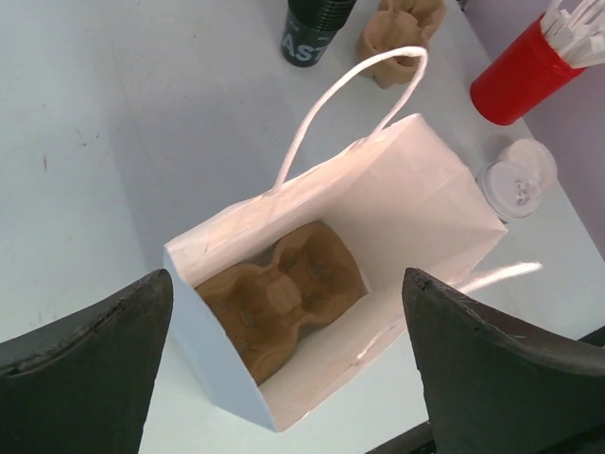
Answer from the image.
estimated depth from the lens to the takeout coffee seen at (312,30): 56 centimeters
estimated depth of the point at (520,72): 65 centimeters
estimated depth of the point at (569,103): 74 centimeters
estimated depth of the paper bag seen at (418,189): 34 centimeters
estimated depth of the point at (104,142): 50 centimeters
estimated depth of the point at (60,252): 44 centimeters
